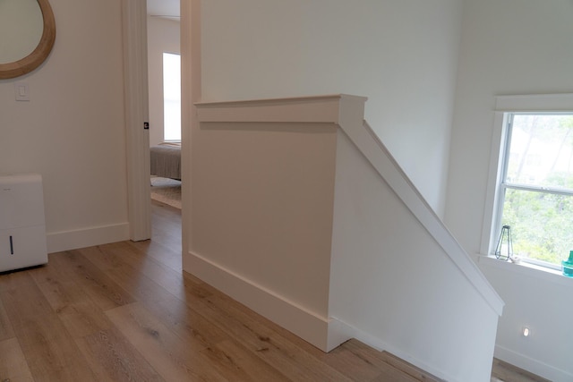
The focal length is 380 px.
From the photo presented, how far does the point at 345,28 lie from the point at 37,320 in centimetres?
271

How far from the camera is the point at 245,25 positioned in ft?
7.31

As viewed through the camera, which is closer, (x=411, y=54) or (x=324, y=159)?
(x=324, y=159)

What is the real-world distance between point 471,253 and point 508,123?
1529mm

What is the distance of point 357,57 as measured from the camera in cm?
312

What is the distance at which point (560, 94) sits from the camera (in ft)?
12.4

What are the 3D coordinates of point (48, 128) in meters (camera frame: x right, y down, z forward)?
(-1.55, -0.41, 2.50)

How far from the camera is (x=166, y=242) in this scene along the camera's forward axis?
9.55 ft

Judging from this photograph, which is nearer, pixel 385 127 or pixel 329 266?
pixel 329 266

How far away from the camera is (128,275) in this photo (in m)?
2.25

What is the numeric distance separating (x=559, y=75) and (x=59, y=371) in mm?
4655

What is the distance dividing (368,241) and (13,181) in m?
2.04

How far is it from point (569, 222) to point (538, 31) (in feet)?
6.44

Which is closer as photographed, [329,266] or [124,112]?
[329,266]

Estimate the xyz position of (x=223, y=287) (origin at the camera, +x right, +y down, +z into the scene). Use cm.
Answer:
(-34, 52, 207)

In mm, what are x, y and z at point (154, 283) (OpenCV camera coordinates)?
(-747, 521, 2166)

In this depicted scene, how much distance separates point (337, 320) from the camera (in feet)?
5.22

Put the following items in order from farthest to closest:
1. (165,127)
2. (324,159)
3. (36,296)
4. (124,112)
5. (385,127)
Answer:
(165,127) > (385,127) > (124,112) > (36,296) > (324,159)

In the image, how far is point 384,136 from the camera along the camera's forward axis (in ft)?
11.8

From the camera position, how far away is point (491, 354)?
304 centimetres

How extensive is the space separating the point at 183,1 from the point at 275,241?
56.8 inches

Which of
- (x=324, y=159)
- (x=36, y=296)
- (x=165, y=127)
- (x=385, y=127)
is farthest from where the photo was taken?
(x=165, y=127)

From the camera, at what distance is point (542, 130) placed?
4027mm
